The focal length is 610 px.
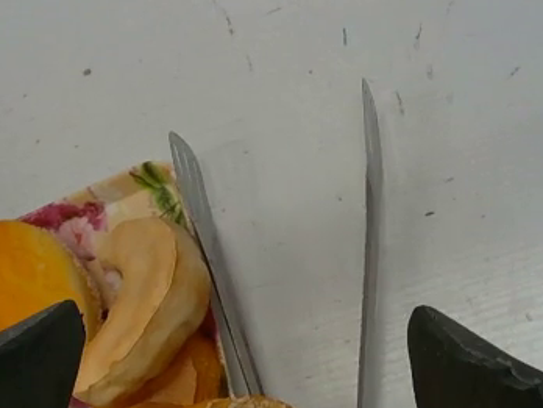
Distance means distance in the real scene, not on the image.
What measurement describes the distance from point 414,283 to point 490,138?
0.294 ft

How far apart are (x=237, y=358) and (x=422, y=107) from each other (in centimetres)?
17.7

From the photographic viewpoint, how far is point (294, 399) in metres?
0.328

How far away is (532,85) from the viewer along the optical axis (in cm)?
33.7

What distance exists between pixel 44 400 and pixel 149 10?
0.372m

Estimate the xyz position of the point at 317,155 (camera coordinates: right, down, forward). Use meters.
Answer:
(0.027, -0.028, 0.368)

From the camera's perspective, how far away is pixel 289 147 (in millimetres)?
376

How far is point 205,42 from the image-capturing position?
1.386 ft

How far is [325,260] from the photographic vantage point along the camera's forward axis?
1.133 feet

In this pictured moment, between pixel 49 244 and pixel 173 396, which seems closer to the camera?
pixel 173 396

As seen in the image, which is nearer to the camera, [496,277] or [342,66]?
[496,277]

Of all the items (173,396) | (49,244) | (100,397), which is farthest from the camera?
(49,244)

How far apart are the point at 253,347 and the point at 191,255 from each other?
0.068 meters

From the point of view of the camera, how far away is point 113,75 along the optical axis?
441 millimetres

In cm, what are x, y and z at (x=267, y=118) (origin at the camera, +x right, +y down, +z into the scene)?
(-0.3, -5.3, 38.7)

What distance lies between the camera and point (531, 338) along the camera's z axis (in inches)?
11.67

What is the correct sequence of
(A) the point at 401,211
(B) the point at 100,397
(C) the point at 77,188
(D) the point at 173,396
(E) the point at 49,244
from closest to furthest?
(B) the point at 100,397, (D) the point at 173,396, (A) the point at 401,211, (E) the point at 49,244, (C) the point at 77,188

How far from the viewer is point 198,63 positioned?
41.9cm

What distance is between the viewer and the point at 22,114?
1.509 ft

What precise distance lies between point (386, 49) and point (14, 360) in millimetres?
312

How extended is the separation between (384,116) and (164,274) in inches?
6.20

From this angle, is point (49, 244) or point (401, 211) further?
point (49, 244)

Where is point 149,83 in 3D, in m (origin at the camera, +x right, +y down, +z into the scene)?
(-0.084, -0.082, 0.428)
